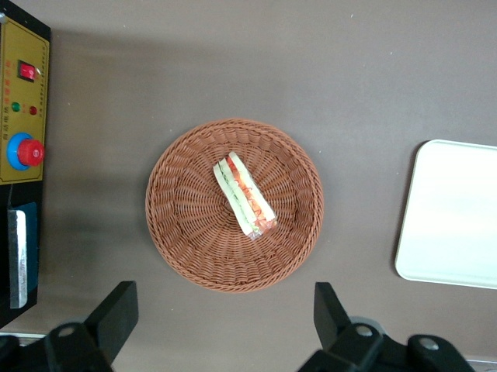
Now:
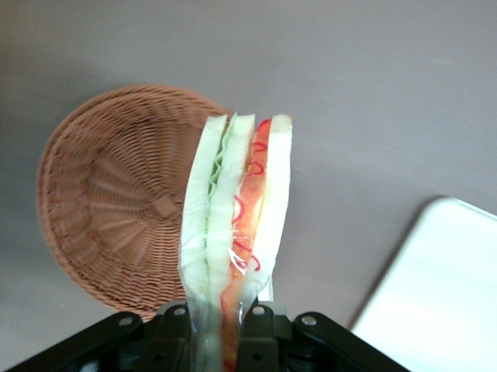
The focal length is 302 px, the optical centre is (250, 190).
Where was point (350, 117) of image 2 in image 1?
[344, 105]
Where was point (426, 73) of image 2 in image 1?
[385, 62]
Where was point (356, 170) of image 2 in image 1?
[360, 140]
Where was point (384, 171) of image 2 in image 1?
[380, 135]
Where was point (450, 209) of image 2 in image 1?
[434, 148]
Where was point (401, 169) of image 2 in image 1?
[391, 130]
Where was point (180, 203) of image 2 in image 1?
hidden
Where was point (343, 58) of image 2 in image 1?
[328, 69]
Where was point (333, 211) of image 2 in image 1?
[353, 174]
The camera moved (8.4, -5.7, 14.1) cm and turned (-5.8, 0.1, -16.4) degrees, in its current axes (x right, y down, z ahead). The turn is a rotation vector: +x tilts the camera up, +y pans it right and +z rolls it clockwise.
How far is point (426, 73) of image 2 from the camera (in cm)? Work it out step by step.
Same point in image 1: (385, 62)
Lens distortion: small
Corrected for the turn = (385, 62) rotated by (5.8, -0.1, 16.4) degrees = (426, 71)
Shift in y = 71 − 73 = -2 px, too small to triangulate
Depth by eye ≈ 35.6 cm
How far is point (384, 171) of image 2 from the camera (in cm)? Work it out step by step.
Same point in image 1: (380, 135)
Lens distortion: small
Corrected for the turn = (380, 135) rotated by (5.8, -0.1, 16.4) degrees = (396, 143)
Shift in y = 143 − 171 = -28 px
Pixels from centre = 143 − 190 = -47 px
Depth = (focal length × move down − pixels from centre × move ahead) ÷ shift = (302 × (-5.7) − (-47) × 14.1) ÷ (-28) = (-1721.4 − (-662.7)) ÷ (-28) = -1058.7 ÷ (-28) = 37.8 cm
